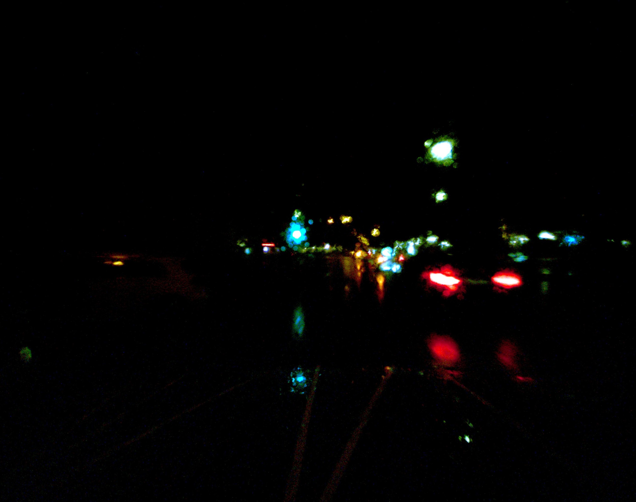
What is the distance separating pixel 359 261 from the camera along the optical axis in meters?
26.3

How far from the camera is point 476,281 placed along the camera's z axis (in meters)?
4.48

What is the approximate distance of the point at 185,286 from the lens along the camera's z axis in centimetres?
419

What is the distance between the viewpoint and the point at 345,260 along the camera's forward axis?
2883 cm

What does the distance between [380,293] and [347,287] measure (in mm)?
1685

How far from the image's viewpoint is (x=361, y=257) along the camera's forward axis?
26293 mm

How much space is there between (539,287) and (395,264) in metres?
7.23

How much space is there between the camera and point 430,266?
6000mm

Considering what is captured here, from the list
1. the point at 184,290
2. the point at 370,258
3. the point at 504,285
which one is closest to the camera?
the point at 184,290

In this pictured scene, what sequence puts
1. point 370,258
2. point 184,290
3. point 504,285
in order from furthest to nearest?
point 370,258 → point 504,285 → point 184,290

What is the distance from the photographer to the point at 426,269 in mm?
5928

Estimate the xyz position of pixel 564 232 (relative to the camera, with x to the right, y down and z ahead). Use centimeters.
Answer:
(7792, -671, 7099)

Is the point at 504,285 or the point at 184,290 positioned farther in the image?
the point at 504,285

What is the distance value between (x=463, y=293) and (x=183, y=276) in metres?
5.51

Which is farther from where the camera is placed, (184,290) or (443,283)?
(443,283)

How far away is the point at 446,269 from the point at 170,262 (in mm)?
5647

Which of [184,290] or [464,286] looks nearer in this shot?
[184,290]

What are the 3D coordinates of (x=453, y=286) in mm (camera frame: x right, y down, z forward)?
(2728, 669, 4529)

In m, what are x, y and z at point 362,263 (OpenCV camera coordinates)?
(5.06, 1.21, 26.35)

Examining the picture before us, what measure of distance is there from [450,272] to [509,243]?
61893 mm

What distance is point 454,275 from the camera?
15.1 feet

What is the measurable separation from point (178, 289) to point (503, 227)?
334ft

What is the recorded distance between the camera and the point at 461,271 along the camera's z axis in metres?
4.61
